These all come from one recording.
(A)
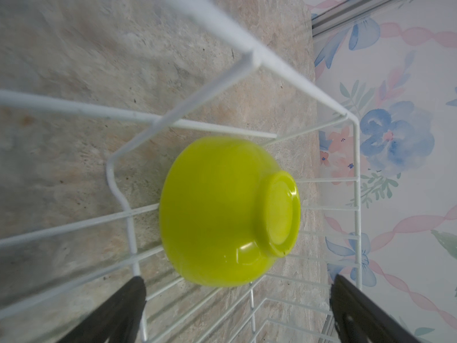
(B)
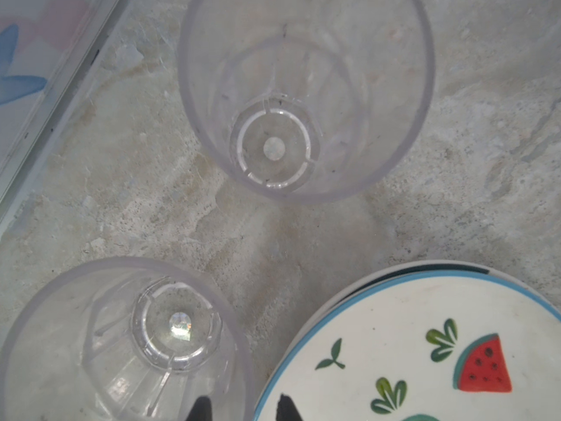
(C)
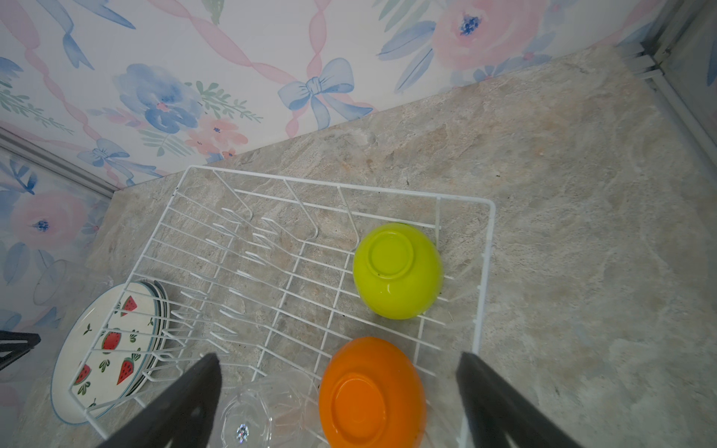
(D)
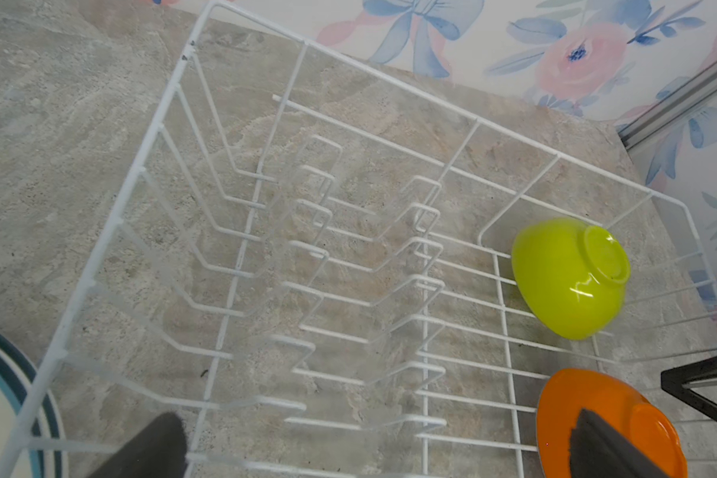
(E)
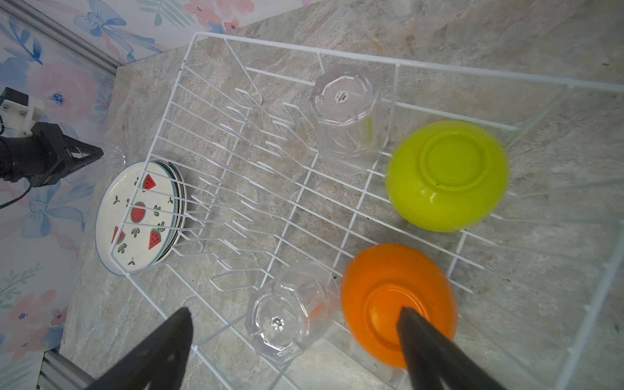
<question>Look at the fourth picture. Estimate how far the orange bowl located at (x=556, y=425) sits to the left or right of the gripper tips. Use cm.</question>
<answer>14.0 cm right.</answer>
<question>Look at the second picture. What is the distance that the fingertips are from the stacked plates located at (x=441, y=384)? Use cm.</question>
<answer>~12.4 cm.</answer>
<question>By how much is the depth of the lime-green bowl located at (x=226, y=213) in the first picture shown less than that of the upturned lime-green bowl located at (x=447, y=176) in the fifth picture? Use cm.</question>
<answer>9.1 cm.</answer>
